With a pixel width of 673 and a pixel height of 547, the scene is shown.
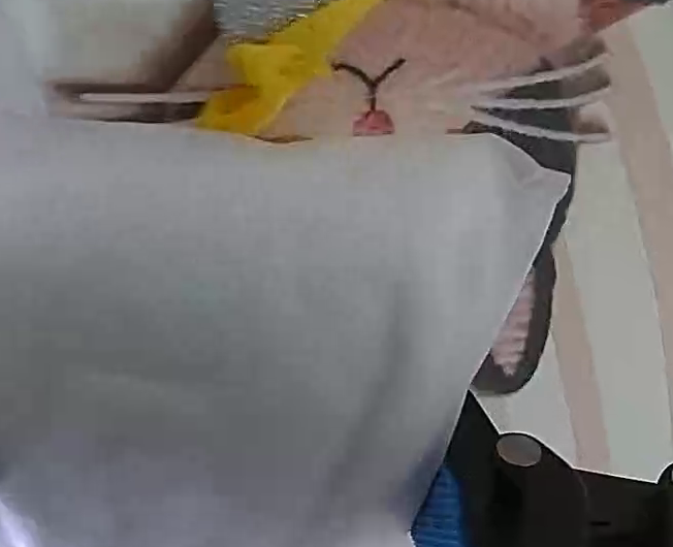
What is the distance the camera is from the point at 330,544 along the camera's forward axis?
0.327ft

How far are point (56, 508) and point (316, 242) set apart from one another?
0.194 feet

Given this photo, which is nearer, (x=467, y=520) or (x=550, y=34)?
(x=467, y=520)

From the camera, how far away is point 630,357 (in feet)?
0.485

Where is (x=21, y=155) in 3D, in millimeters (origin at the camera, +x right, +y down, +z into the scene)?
(-45, -16, 82)

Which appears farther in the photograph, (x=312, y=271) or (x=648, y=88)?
(x=648, y=88)

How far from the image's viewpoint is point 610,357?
5.80 inches

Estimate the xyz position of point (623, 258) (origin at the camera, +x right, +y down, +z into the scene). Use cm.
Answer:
(6.8, -0.1, 14.0)

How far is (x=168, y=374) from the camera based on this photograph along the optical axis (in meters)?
0.090

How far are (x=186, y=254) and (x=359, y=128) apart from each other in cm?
5.2

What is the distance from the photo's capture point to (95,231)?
0.085 metres

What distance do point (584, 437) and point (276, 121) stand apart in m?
0.111

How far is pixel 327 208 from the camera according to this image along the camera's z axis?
0.317 ft

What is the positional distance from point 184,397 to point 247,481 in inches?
0.69

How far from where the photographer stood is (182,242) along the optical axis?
0.089 meters

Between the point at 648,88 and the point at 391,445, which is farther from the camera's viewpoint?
the point at 648,88

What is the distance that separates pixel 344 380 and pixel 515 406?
0.070m

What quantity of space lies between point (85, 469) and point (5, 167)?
0.048 meters

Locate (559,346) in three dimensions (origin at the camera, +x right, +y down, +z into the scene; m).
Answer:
(0.054, 0.019, 0.145)

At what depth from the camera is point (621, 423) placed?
15.4cm

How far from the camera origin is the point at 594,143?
0.429ft
